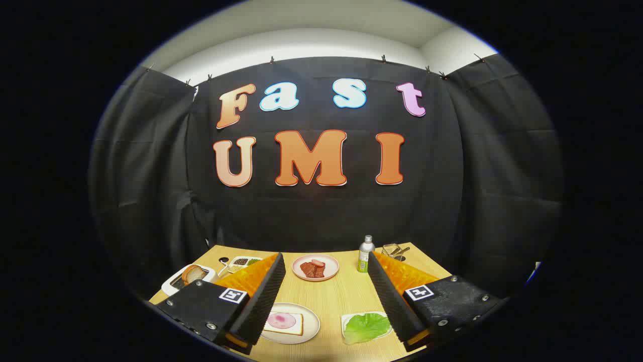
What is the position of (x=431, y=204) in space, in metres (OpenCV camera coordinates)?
(0.632, 0.116, 0.851)

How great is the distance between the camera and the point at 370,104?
799 millimetres

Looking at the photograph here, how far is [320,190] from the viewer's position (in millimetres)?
864

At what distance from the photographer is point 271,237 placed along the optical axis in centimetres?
91.4

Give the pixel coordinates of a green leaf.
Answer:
[366,327]

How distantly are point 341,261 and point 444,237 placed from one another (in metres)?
0.721

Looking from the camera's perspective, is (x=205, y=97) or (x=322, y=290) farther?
(x=205, y=97)

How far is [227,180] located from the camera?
87.4 centimetres

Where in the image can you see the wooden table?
(337,294)

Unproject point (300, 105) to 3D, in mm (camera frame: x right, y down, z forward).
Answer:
(-147, -516, 797)

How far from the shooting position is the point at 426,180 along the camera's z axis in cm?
85.4

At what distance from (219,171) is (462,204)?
1560mm

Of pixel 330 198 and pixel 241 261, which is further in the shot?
pixel 330 198

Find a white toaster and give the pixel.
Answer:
(177, 282)

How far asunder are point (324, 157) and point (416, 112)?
2.179ft

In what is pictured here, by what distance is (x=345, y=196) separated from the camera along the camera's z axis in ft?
2.842

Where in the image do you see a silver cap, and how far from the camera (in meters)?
(368, 239), 0.576 meters

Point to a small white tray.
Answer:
(345,321)

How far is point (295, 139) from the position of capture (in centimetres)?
82.1

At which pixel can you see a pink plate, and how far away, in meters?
(315, 267), 0.615 meters

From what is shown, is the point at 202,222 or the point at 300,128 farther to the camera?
the point at 202,222

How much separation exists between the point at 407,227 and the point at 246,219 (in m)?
0.981

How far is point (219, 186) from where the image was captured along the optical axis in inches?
34.89
